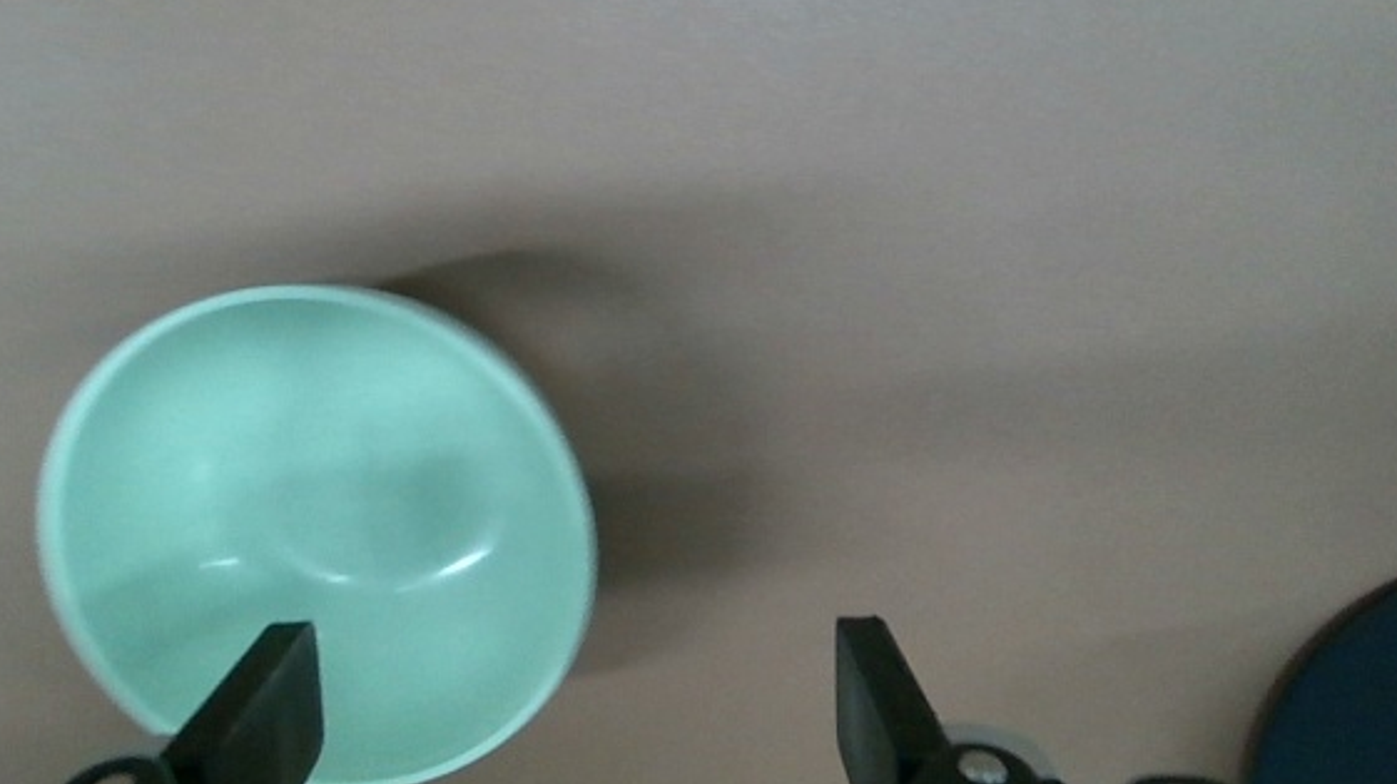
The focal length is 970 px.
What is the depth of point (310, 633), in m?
0.15
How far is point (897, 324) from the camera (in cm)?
26.8
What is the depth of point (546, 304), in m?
0.27
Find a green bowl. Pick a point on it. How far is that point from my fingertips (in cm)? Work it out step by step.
Where the fingertips would meet: pixel (580, 640), depth ≈ 16.4 cm
Green bowl: pixel (324, 454), depth ≈ 27.6 cm
Ahead = object depth - fingertip depth = 27.6 - 16.4 = 11.2 cm
Right of the fingertips ≈ -8.0 cm
Down from the fingertips ≈ -1.3 cm
Distance = √(ahead² + right² + down²) = √(11.2² + (-8.0)² + (-1.3)²) = 13.8 cm
